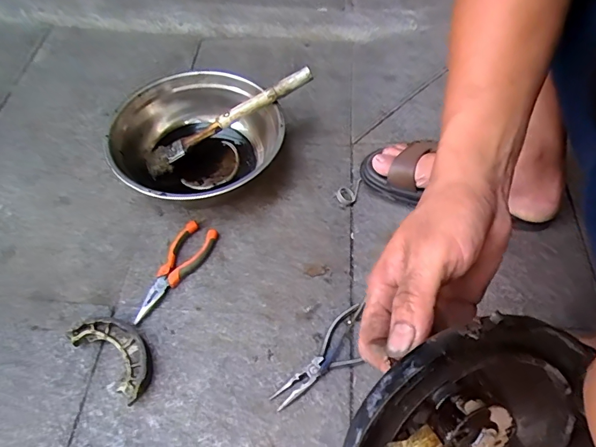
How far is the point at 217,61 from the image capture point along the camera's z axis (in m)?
0.82

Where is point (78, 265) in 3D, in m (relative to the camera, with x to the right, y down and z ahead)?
(-0.295, 0.057, 0.573)

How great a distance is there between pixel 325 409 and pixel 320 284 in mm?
152

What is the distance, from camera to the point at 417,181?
57.7 cm

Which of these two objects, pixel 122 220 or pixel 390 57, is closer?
pixel 122 220

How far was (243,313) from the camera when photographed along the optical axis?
536mm

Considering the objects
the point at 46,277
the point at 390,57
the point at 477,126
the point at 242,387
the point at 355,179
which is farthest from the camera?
the point at 390,57

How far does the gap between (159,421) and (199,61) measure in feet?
2.08

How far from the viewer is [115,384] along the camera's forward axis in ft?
1.60

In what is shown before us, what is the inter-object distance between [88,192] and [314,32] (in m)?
0.53

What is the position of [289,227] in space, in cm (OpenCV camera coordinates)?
(-1.3, 0.6, 60.6)

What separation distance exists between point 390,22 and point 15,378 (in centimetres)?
85.5

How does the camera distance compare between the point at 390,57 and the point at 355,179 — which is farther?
the point at 390,57

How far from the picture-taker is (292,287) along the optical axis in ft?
1.82

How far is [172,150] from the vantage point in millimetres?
640

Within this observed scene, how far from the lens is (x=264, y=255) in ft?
1.92

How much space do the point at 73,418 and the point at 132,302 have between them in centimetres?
14.2

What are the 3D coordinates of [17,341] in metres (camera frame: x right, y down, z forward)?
(-0.335, 0.141, 0.510)

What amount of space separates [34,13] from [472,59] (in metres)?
0.87

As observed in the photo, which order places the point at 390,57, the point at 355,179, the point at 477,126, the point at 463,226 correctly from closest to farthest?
1. the point at 463,226
2. the point at 477,126
3. the point at 355,179
4. the point at 390,57

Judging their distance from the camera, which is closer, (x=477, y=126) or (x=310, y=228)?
(x=477, y=126)

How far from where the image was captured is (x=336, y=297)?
1.809 ft

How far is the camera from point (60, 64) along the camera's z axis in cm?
77.3
